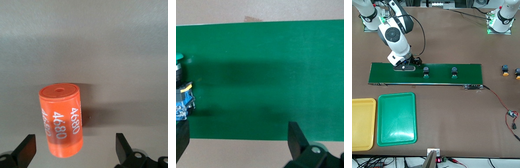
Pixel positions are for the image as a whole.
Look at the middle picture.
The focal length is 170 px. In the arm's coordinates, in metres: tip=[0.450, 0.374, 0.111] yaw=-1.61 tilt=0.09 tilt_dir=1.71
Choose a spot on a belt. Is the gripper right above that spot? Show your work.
Belt: at (307, 81)
Going straight down, the gripper lands at: (245, 107)
Error right in the image ~ 0.074 m
Error up in the image ~ 0.034 m
Image right, in the arm's axes = (cos(yaw), sin(yaw)) = (cos(-1.61), sin(-1.61)) = (-0.039, -0.999)
Image up, in the arm's axes = (-sin(yaw), cos(yaw)) = (0.999, -0.039)
Move = error right * image right + error up * image up = 0.074 * (-0.039, -0.999) + 0.034 * (0.999, -0.039) = (0.031, -0.075) m
Goal = tip + move = (0.450, 0.374) + (0.031, -0.075) = (0.481, 0.299) m
Length of the move = sqrt(0.031**2 + (-0.075)**2) = 0.081 m
Lined up (within 0.02 m)? 0.081 >= 0.02, so no
